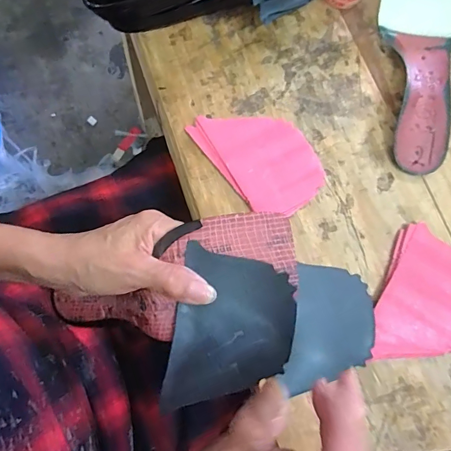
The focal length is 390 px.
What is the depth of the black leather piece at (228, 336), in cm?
28.5
